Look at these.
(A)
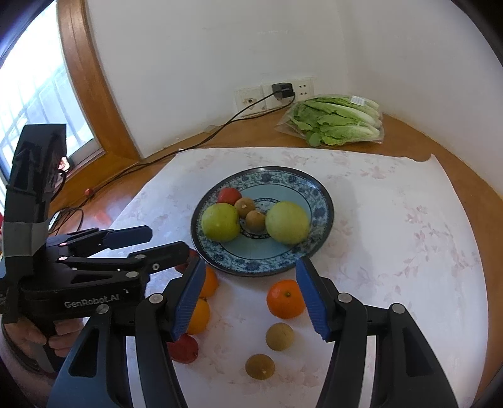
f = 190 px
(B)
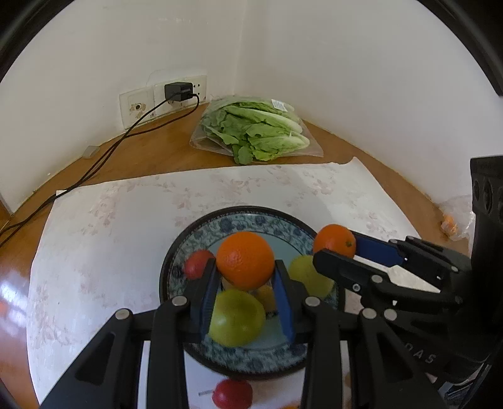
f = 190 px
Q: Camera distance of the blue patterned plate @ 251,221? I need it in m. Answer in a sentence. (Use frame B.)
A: The depth is 0.217 m.
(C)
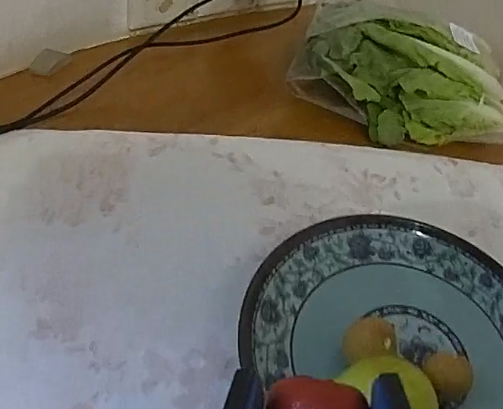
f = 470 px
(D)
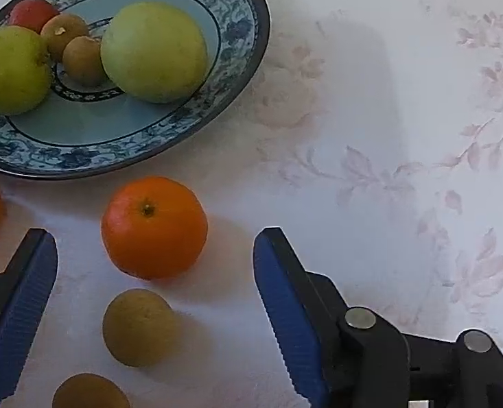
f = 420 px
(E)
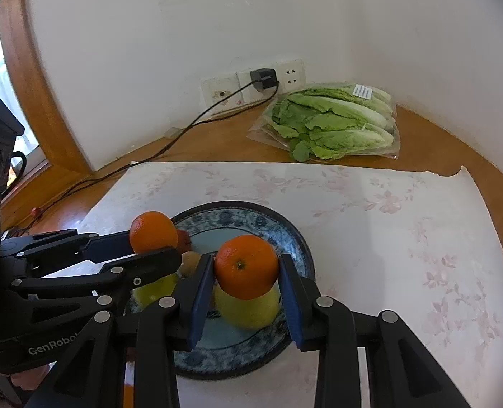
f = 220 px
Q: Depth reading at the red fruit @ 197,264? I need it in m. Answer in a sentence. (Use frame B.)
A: It's 0.152 m away.
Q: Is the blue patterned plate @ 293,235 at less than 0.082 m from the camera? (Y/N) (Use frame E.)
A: N
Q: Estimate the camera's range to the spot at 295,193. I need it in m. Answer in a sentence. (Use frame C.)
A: I'd say 0.306 m.
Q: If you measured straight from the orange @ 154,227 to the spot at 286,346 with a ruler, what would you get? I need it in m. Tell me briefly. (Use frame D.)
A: 0.058 m
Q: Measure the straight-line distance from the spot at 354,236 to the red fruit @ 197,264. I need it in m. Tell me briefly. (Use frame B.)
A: 0.131 m
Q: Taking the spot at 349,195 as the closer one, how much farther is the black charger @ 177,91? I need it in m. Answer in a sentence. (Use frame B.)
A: The black charger @ 177,91 is 0.059 m farther back.
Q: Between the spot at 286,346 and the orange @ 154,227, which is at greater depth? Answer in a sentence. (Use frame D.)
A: The orange @ 154,227 is more distant.
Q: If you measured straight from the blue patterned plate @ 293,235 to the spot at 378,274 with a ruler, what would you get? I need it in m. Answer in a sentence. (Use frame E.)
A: The distance is about 0.087 m.
